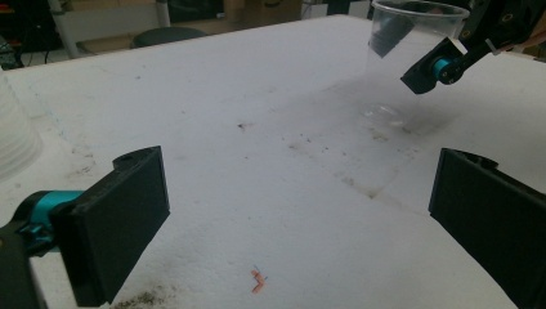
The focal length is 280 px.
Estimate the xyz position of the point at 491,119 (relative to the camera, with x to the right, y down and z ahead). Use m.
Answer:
(0.219, -0.036, 0.278)

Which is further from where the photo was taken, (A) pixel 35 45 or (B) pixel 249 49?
(A) pixel 35 45

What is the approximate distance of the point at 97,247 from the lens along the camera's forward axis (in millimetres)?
60

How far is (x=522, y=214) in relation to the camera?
66 mm

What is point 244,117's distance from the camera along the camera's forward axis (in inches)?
9.91

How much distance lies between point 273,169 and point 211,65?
0.212 m

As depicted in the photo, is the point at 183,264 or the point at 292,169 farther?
the point at 292,169

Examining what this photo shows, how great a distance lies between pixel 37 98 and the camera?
0.260 m

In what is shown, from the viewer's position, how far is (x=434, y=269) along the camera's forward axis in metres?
0.142

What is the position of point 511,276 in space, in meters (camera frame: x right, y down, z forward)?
(0.059, 0.030, 0.068)

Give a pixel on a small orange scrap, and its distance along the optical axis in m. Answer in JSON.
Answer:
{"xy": [258, 281], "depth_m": 0.132}

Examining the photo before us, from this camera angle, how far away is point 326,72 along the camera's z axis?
1.152 feet

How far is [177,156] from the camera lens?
202 mm

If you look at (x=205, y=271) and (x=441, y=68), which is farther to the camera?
(x=441, y=68)

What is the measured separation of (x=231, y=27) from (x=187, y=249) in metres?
2.890

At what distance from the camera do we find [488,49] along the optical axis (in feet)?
0.591

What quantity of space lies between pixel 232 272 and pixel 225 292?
1.0 centimetres

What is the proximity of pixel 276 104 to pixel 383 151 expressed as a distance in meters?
0.110
